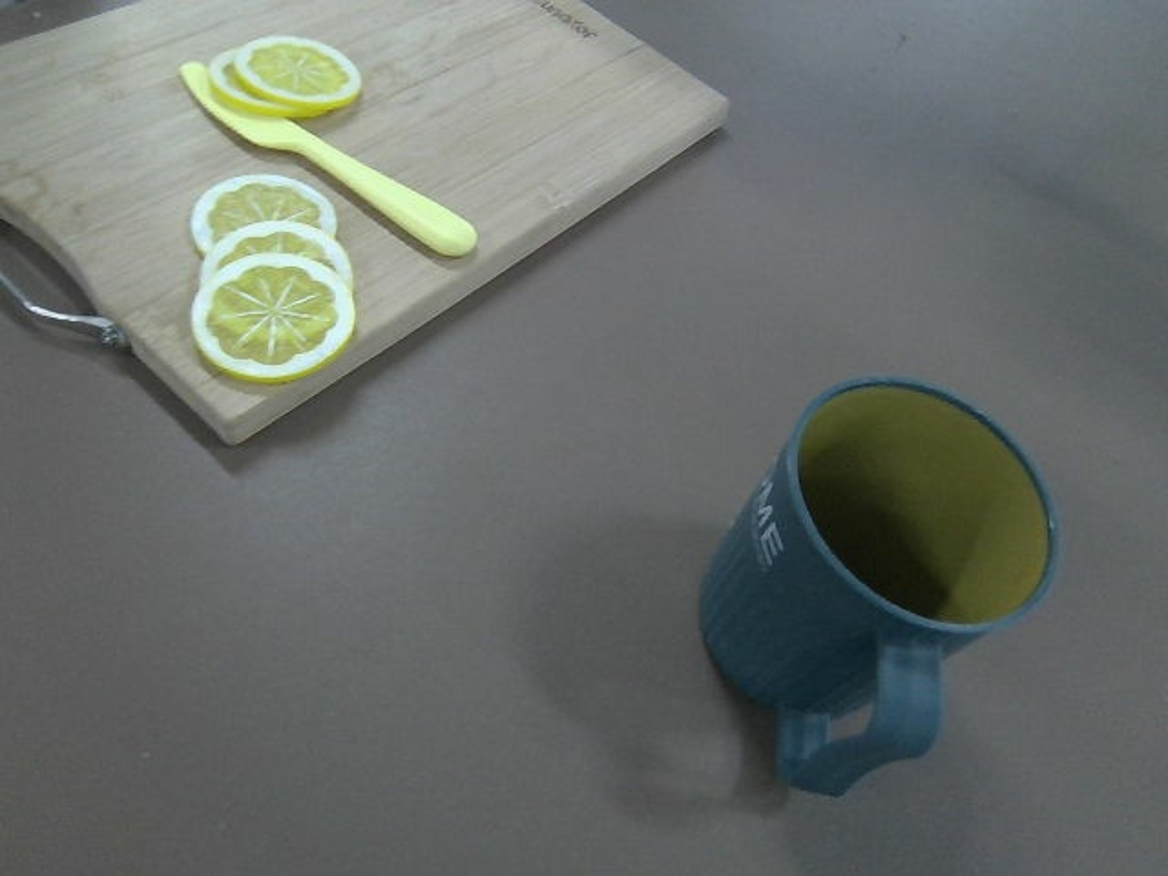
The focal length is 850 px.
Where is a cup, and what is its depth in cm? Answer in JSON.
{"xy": [895, 539], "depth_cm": 30.8}
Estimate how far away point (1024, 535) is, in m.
0.254
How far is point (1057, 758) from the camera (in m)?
0.309
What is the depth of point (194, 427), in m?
0.317
